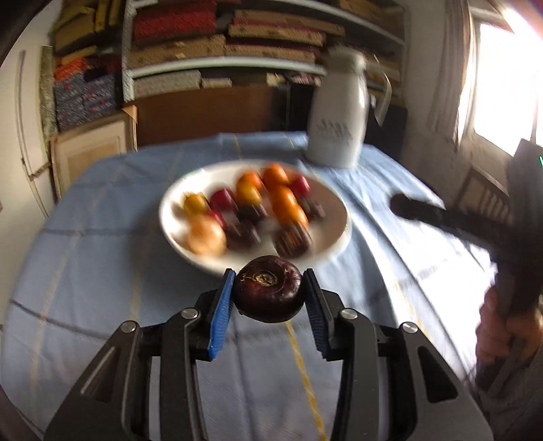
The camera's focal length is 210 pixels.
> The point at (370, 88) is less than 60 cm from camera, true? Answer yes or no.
no
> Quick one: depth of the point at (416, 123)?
roughly 113.2 cm
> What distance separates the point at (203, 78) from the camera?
roughly 95.1 cm
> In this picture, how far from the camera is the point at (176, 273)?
roughly 21.8 cm
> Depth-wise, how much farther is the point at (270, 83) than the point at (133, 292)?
roughly 86.0 cm
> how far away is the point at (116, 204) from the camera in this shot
roughly 30.9 cm
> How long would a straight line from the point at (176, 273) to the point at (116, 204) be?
roughly 21.6 cm
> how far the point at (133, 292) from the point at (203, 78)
roughly 120.9 cm
